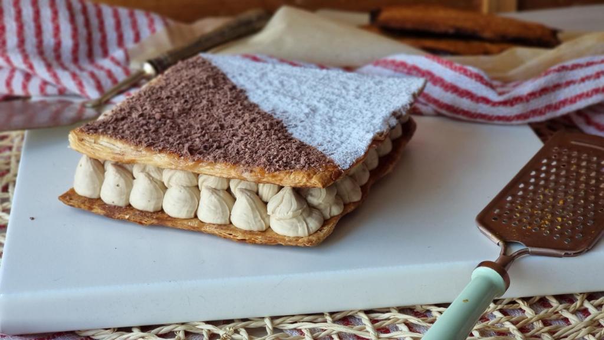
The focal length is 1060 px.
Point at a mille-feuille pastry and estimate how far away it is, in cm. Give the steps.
Position in the image: (244, 148)
Endpoints: (78, 169), (413, 130)
Span in pixels = sqrt((413 - 78)**2 + (169 - 130)**2) = 337 px
True span ~ 19.7 cm
Depth = focal length * true span / span in pixels = 1060 * 19.7 / 337 = 62.0 cm
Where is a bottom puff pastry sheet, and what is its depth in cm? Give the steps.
Position in the image: (230, 228)
Endpoints: (66, 203), (394, 165)
Span in pixels = sqrt((394 - 66)**2 + (203 - 165)**2) = 330 px
True span ~ 19.2 cm
Depth = focal length * true span / span in pixels = 1060 * 19.2 / 330 = 61.7 cm
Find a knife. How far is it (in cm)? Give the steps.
Position in the image: (190, 50)
Endpoints: (86, 103), (268, 12)
Span in pixels = sqrt((268 - 86)**2 + (103 - 12)**2) = 203 px
True span ~ 16.6 cm
Depth = focal length * true span / span in pixels = 1060 * 16.6 / 203 = 86.7 cm
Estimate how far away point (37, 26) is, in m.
0.841
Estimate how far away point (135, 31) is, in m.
0.888
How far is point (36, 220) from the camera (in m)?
0.629
